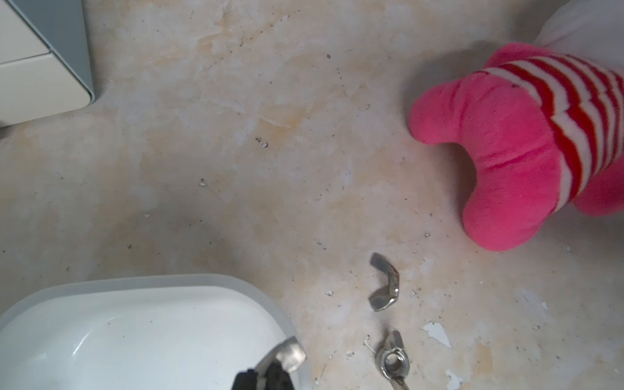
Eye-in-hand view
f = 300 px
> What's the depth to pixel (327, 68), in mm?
253 mm.
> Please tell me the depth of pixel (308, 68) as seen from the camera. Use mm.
250 mm.
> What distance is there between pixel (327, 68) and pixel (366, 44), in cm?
3.9 cm.
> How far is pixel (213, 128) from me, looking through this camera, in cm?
22.7 cm.
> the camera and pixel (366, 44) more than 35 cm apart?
Nope.
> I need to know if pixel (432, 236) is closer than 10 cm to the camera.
Nope.
